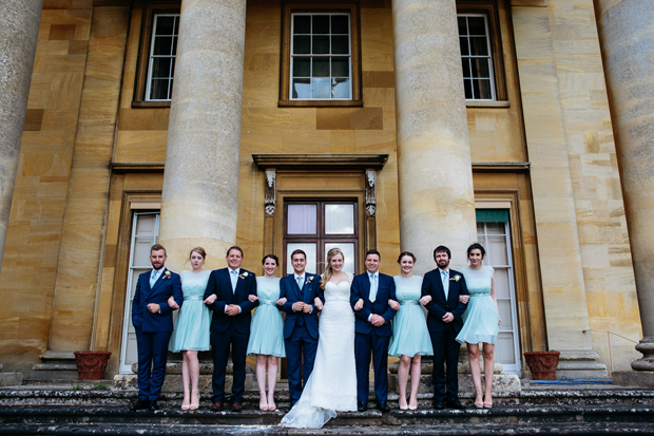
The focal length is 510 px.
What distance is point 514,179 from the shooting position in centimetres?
1071

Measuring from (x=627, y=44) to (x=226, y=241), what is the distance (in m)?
7.19

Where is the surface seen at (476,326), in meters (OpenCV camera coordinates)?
(1.70, 1.24, 5.78)

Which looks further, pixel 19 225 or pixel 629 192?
pixel 19 225

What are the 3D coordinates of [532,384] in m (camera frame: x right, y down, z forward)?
(3.32, 2.70, 8.23)

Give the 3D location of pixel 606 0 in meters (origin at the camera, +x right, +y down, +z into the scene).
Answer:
(4.81, -3.75, 8.76)

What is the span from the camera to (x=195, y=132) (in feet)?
23.1

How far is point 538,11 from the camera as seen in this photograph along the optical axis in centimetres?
1158

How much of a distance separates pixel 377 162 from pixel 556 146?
12.6 ft

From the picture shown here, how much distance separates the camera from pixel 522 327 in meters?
9.95

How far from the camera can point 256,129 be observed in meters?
10.9

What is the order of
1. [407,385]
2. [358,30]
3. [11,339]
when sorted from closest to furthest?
[407,385]
[11,339]
[358,30]

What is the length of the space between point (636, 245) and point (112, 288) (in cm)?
932

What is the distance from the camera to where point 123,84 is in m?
11.1

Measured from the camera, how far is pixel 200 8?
7664 millimetres

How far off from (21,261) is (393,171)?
7670 millimetres

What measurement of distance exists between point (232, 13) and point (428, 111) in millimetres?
3390

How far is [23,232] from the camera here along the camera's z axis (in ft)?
33.4

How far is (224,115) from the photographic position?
725 centimetres

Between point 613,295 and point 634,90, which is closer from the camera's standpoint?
point 634,90

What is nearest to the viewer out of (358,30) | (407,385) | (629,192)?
(407,385)

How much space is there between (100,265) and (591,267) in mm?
9766
